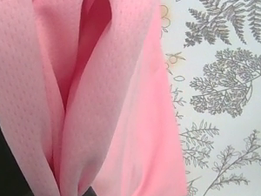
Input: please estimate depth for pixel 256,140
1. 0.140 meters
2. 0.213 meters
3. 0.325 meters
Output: 3
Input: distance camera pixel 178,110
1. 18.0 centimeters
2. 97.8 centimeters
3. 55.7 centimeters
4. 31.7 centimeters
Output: 4
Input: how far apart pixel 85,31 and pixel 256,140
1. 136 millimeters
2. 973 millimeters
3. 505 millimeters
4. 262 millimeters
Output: 4
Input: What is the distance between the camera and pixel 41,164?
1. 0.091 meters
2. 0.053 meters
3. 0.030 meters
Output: 1
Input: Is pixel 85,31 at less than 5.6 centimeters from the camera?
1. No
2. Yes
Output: 1
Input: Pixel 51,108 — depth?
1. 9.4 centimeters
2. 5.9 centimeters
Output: 1
